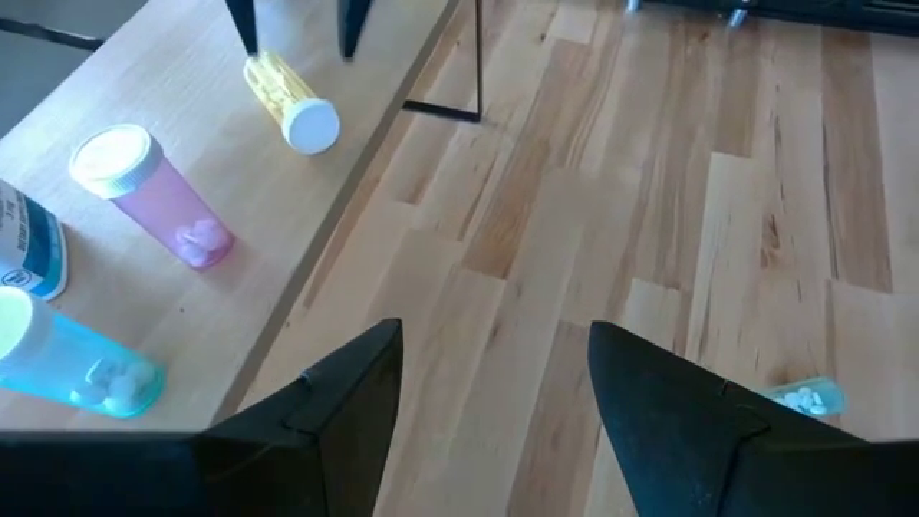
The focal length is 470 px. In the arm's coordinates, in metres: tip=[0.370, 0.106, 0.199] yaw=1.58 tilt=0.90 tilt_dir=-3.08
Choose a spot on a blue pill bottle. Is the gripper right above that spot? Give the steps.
Blue pill bottle: at (68, 358)
Spot straight below the gripper: (504, 470)
Gap right in the image ≈ -0.129 m
Gap up in the image ≈ 0.007 m
Image right, in the arm's axes = (cos(yaw), sin(yaw)) = (cos(1.58), sin(1.58)) = (-0.009, 1.000)
Image up, in the arm's axes = (-sin(yaw), cos(yaw)) = (-1.000, -0.009)
Move = gap right × image right + gap up × image up = -0.129 × (-0.009, 1.000) + 0.007 × (-1.000, -0.009) = (-0.006, -0.129) m
New position = tip + move = (0.370, 0.106) + (-0.006, -0.129) = (0.364, -0.023) m
Distance to move = √((-0.006)² + (-0.129)²) = 0.129 m
Lined up (within 0.02 m)? 0.129 ≥ 0.02, so no
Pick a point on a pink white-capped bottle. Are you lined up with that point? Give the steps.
Pink white-capped bottle: at (151, 194)
Spot straight below the gripper: (504, 470)
Gap right in the image ≈ -0.121 m
Gap up in the image ≈ 0.066 m
Image right, in the arm's axes = (cos(yaw), sin(yaw)) = (cos(1.58), sin(1.58)) = (-0.009, 1.000)
Image up, in the arm's axes = (-sin(yaw), cos(yaw)) = (-1.000, -0.009)
Move = gap right × image right + gap up × image up = -0.121 × (-0.009, 1.000) + 0.066 × (-1.000, -0.009) = (-0.065, -0.122) m
New position = tip + move = (0.370, 0.106) + (-0.065, -0.122) = (0.305, -0.016) m
Distance to move = √((-0.065)² + (-0.122)²) = 0.138 m
Lined up (within 0.02 m)? 0.138 ≥ 0.02, so no
